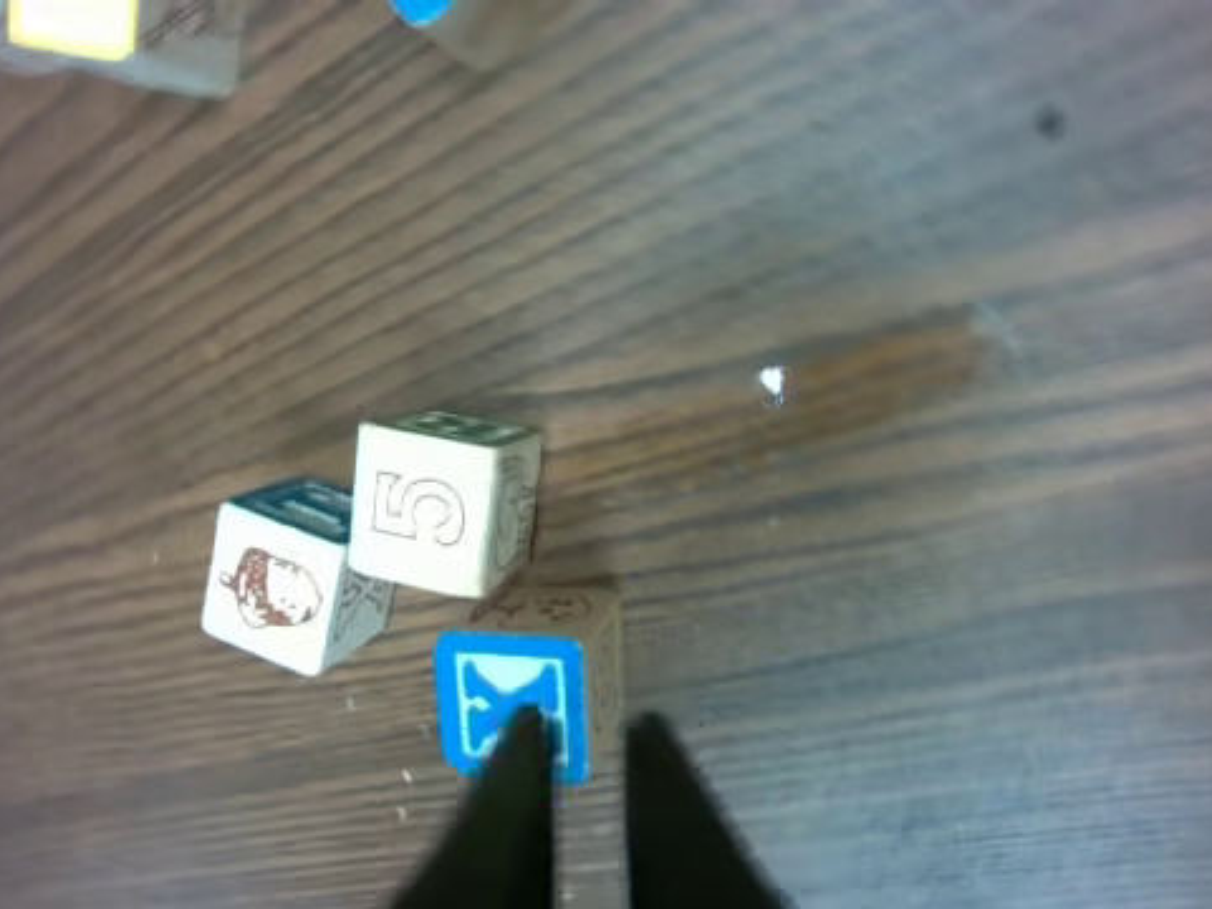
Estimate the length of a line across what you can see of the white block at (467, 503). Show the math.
Actual span ≈ 3.8 cm
Endpoints: (351, 495), (535, 509)
Apparent span = sqrt((535 - 351)^2 + (509 - 495)^2) = 185 px
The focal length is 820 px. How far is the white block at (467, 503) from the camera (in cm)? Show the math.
Depth = focal length * actual span / apparent span = 820 * 3.8 / 185 = 16.8 cm
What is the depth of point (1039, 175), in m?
0.15
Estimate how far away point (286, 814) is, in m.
0.22
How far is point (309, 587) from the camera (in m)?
0.17
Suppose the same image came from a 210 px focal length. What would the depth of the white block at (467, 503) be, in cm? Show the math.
Depth = focal length * actual span / apparent span = 210 * 3.8 / 185 = 4.3 cm
